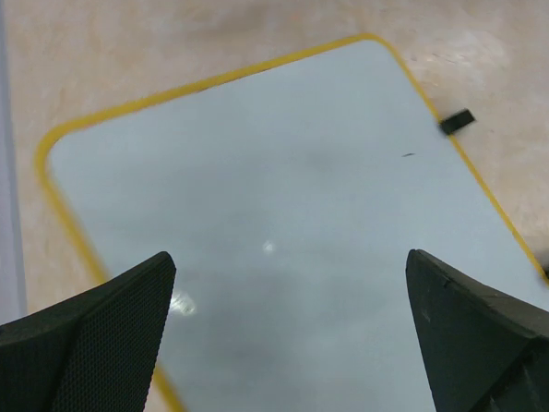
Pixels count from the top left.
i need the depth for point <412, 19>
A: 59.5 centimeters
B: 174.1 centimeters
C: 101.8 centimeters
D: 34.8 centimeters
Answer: D
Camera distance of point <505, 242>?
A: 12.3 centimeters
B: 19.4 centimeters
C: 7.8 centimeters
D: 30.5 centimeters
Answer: D
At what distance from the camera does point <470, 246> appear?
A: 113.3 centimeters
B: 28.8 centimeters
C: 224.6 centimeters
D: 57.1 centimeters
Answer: B
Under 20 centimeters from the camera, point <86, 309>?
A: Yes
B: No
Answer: A
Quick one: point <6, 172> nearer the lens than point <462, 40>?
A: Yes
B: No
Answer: B
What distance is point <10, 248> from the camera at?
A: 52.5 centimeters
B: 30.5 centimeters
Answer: A
